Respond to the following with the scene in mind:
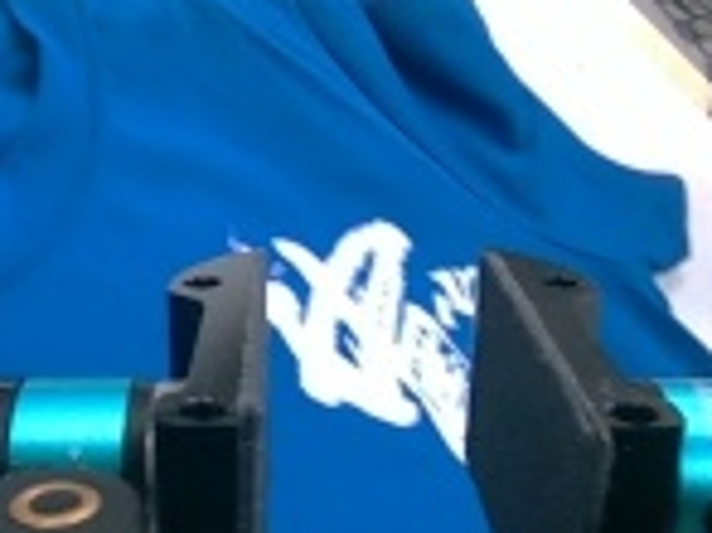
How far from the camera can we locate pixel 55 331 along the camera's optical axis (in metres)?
0.185

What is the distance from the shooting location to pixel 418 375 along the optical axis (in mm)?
241

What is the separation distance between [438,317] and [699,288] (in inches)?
5.64

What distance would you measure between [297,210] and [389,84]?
63 mm

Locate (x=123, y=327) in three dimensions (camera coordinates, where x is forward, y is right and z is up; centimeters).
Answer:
(19.6, -4.4, -1.2)

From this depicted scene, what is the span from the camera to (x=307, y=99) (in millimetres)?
271

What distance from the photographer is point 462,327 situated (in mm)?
263

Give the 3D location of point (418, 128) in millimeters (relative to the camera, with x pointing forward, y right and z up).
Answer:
(296, 17, 38)

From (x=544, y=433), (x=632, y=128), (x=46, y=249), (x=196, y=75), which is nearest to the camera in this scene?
(x=544, y=433)

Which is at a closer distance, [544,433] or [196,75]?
[544,433]

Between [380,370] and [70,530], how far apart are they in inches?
6.64

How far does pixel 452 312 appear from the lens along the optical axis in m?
0.263

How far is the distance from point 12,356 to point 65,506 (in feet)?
0.371

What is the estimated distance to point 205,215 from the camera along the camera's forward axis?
228 millimetres

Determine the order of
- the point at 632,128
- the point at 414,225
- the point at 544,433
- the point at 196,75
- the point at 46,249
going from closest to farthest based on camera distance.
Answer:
the point at 544,433
the point at 46,249
the point at 196,75
the point at 414,225
the point at 632,128

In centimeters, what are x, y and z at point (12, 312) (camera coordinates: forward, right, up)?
(18.1, -6.1, -0.8)

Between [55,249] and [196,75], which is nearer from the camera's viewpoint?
[55,249]

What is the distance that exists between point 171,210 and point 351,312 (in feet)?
0.154

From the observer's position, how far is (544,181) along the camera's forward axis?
12.65 inches

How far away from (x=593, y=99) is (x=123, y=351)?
262 mm

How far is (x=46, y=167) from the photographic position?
8.12 inches

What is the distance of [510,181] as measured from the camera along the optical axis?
0.313 metres

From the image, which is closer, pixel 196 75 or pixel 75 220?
pixel 75 220
